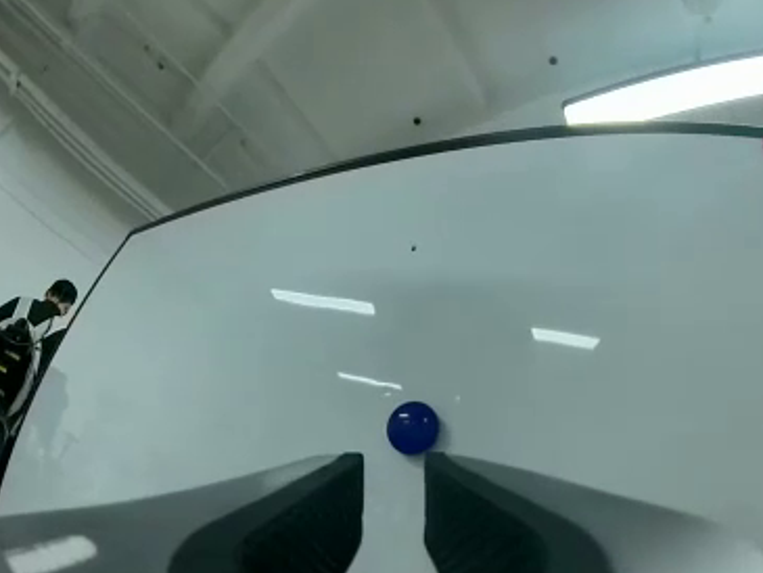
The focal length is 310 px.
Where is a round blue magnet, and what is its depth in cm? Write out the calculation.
Pixel: (412, 431)
Endpoints: (387, 429), (440, 429)
Apparent span = 440 − 387 = 53 px
Real span ≈ 2.9 cm
Depth = focal length × real span / apparent span = 310 × 2.9 / 53 = 17.0 cm
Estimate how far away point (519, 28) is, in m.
1.501
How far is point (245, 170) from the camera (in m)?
3.012
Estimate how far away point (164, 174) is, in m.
2.497
